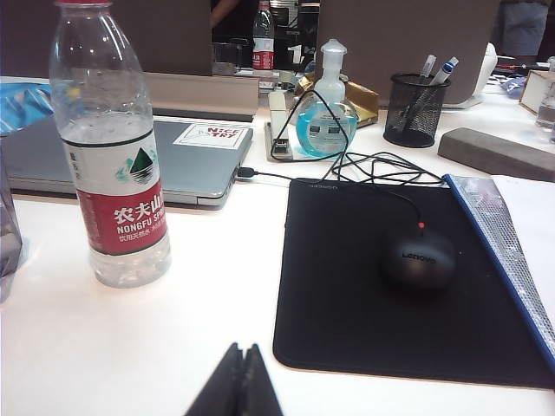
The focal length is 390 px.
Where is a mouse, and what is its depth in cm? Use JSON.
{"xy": [419, 257], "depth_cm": 33.0}
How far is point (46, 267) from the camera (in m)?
0.348
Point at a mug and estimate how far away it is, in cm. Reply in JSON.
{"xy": [8, 243], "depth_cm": 32.9}
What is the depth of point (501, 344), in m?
0.293
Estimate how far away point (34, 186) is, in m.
0.446
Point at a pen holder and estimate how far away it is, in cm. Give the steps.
Location: (414, 108)
Edges: (408, 147), (420, 81)
Apparent size = sqrt((420 - 408)^2 + (147 - 81)^2) = 67 px
Real size ≈ 10.2 cm
Distance = focal length * real size / apparent size = 390 * 10.2 / 67 = 59.4 cm
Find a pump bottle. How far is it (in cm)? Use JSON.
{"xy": [323, 120], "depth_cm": 55.6}
